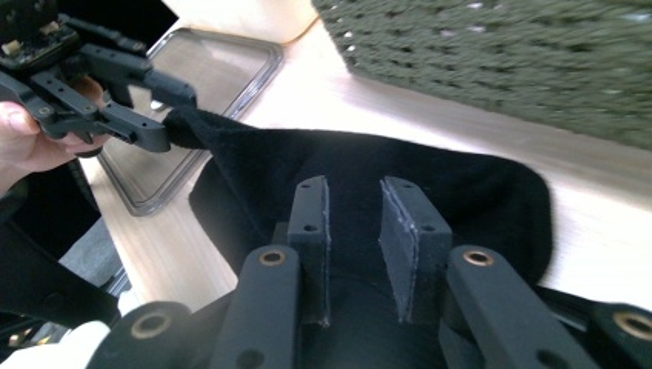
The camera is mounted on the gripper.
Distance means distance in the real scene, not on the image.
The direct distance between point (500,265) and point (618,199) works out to 10.7 centimetres.
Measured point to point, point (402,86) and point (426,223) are 16.6 centimetres apart.
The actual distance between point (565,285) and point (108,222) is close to 34.9 centimetres.
